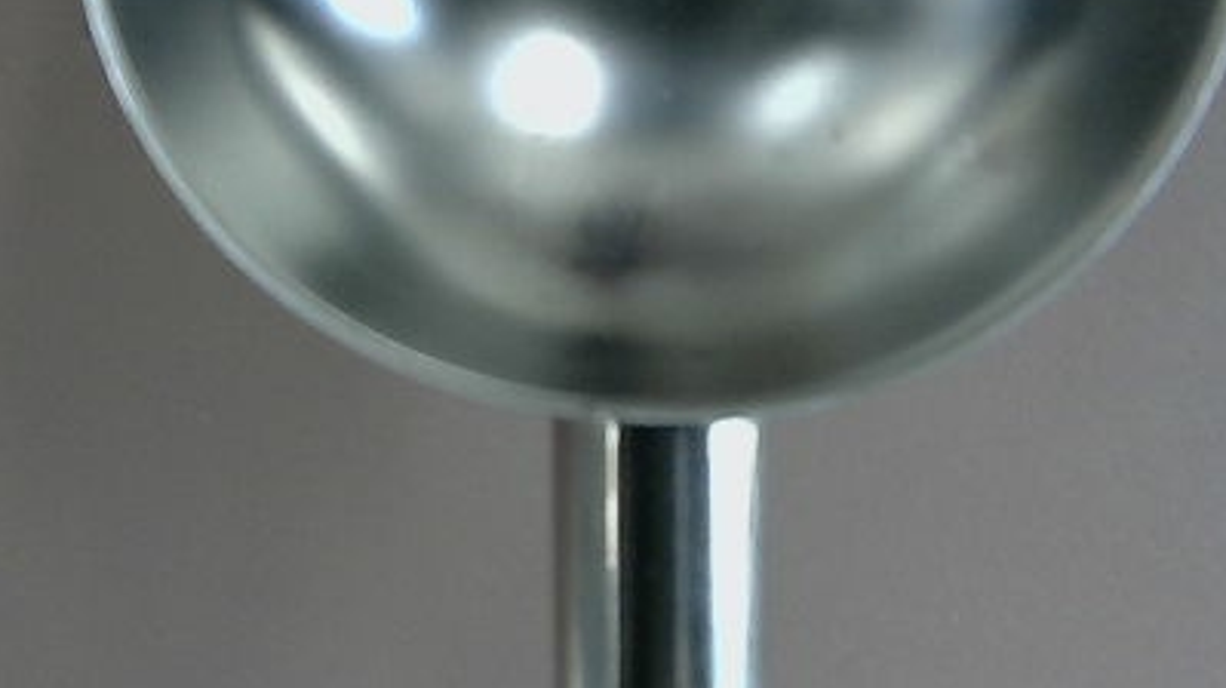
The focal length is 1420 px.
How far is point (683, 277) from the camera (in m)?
0.124
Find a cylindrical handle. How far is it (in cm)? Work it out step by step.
Location: (656, 499)
Opposite edges: (561, 656), (758, 654)
Span in the image = sqrt((758 - 561)^2 + (656 - 654)^2) = 197 px
Physical span ≈ 1.6 cm
Depth = focal length * physical span / span in the image = 1420 * 1.6 / 197 = 11.5 cm
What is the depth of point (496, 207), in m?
0.126
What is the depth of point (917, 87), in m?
0.129
